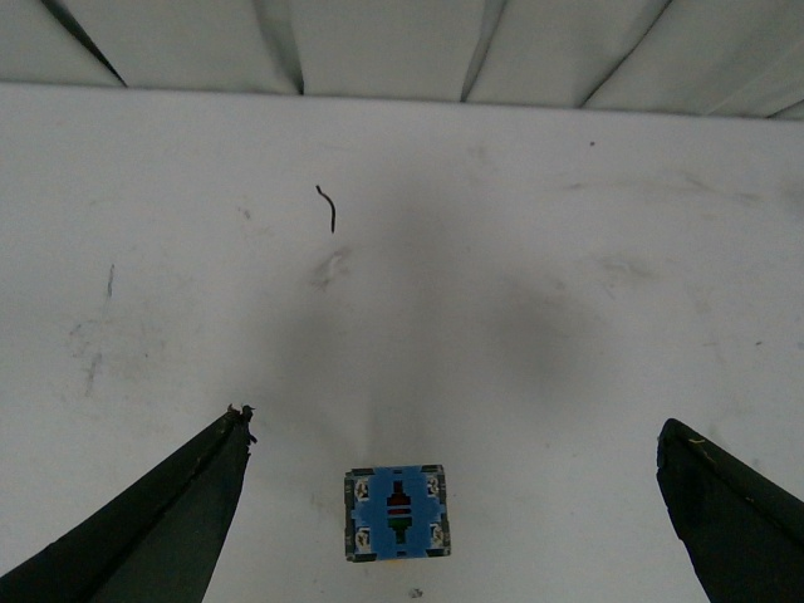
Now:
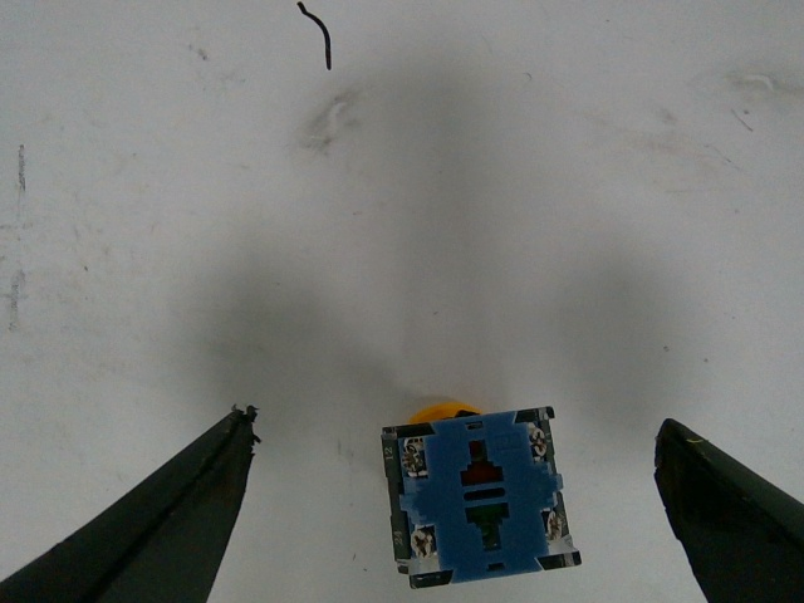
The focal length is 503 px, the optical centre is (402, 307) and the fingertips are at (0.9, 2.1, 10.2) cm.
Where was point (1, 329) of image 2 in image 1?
[79, 394]
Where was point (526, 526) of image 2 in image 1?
[421, 532]
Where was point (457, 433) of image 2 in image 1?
[387, 475]
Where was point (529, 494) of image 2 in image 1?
[424, 513]
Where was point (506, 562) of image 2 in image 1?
[407, 550]
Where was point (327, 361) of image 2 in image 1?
[311, 436]
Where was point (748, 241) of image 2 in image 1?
[608, 374]
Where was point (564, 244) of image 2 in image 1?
[482, 366]
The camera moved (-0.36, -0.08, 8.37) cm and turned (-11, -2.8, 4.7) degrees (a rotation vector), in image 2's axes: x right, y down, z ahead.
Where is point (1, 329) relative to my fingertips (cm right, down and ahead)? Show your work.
Match in image 1: (79, 394)
Lens distortion: small
Corrected for the turn = (79, 394) rotated by (11, 2.8, -4.7) degrees = (122, 319)
Parallax in x = 122 − 1 = 121 px
Pixels from centre = 122 − 402 = -280 px
Depth = (focal length × move right − pixels from centre × move ahead) / parallax = (503 × (-0.36) − (-280) × 8.37) / 121 = (-181.08 − (-2343.6)) / 121 = 2162.52 / 121 = 17.9 cm
Right of the camera ≈ -14.5 cm
Down from the camera ≈ 0.8 cm
From the fingertips = (right, down, depth) − fingertips = (-14.5, 0.8, 17.9) − (0.9, 2.1, 10.2) = (-15.4, -1.3, 7.7) cm
Between the fingers? no
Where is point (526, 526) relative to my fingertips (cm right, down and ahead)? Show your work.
Match in image 1: (421, 532)
Lens distortion: small
Corrected for the turn = (421, 532) rotated by (11, 2.8, -4.7) degrees = (457, 422)
Parallax in y = 422 − 526 = -104 px
Pixels from centre = 422 − 307 = 115 px
Depth = (focal length × move down − pixels from centre × move ahead) / parallax = (503 × (-0.08) − 115 × 8.37) / (-104) = (-40.24 − 962.55) / (-104) = -1002.79 / (-104) = 9.6 cm
Right of the camera = (x − centre x) × depth / focal length = (526 − 402) × 9.6 / 503 = 2.4 cm
Down from the camera = (y − centre y) × depth / focal length = (526 − 307) × 9.6 / 503 = 4.2 cm
From the fingertips = (right, down, depth) − fingertips = (2.4, 4.2, 9.6) − (0.9, 2.1, 10.2) = (1.5, 2.1, -0.6) cm
Between the fingers? maybe
